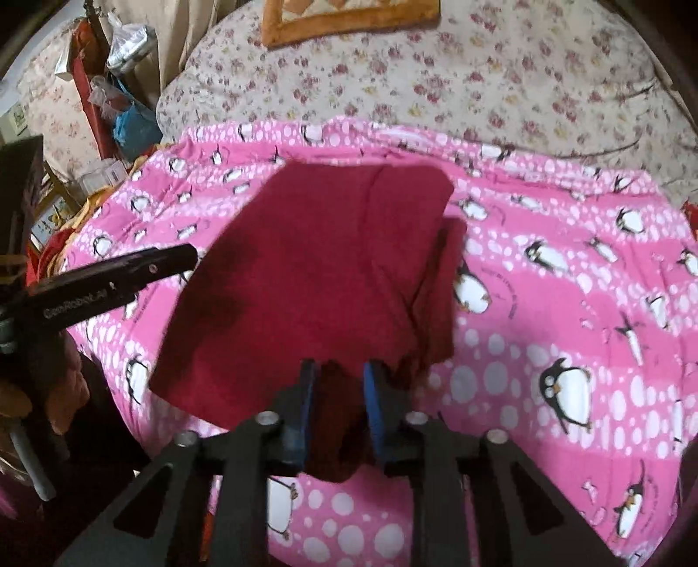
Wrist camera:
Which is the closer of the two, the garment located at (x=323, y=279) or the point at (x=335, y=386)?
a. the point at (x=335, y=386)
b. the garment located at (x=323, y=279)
a. the point at (x=335, y=386)
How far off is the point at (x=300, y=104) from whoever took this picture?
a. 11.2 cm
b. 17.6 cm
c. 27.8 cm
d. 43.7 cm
d. 43.7 cm
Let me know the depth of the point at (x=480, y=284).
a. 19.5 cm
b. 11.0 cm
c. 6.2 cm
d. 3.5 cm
a. 19.5 cm
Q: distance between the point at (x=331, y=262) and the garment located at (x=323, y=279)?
1.3 cm.
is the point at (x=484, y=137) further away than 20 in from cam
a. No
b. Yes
a. No
